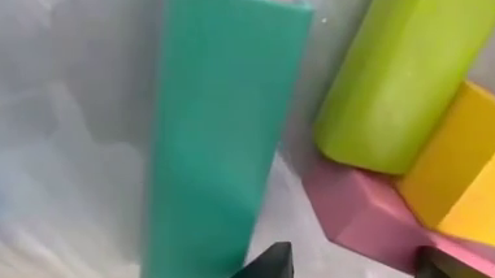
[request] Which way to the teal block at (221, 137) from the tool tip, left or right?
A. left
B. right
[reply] A
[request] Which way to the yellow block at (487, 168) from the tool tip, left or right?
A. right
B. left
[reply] A
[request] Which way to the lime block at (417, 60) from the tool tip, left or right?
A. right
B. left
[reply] A
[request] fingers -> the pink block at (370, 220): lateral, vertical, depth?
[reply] Right 0.3 centimetres / up 1.4 centimetres / back 0.7 centimetres
